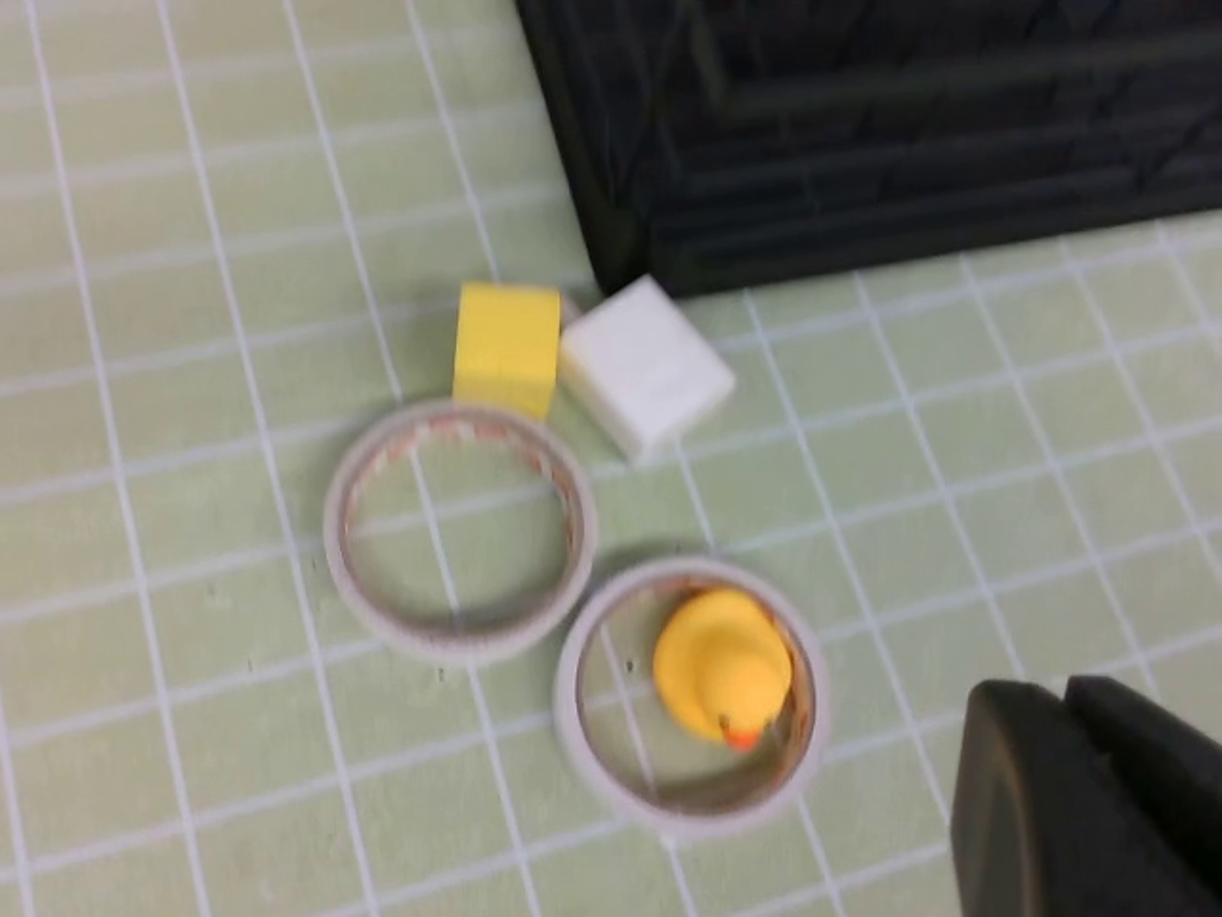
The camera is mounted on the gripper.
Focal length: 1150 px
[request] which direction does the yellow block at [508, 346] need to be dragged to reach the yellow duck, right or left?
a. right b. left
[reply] a
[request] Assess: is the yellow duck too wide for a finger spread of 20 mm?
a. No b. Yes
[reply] b
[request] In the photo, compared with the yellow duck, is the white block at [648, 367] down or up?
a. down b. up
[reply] b
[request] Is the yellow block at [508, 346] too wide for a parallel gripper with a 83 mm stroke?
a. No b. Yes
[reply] a
